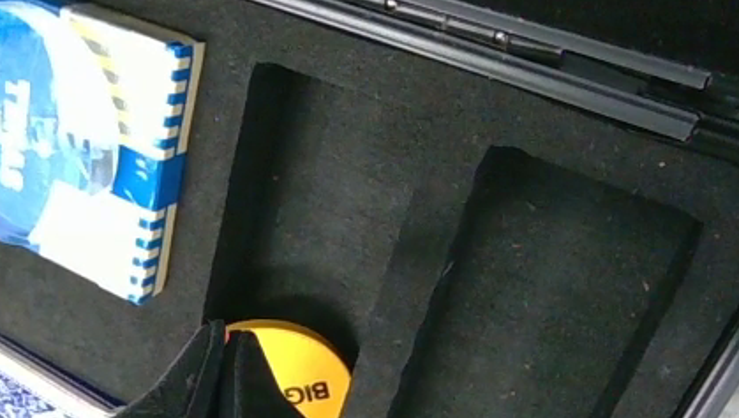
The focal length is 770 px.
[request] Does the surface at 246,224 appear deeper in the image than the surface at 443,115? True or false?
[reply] true
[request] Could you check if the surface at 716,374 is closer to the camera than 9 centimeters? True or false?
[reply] false
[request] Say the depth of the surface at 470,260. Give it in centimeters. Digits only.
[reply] 17.9
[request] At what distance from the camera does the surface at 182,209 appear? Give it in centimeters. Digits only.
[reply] 17.7
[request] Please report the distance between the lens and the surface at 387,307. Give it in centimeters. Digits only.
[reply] 16.7
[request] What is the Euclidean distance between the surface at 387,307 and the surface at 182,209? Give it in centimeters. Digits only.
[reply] 5.3
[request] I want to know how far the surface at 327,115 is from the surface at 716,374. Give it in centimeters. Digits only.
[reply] 9.6
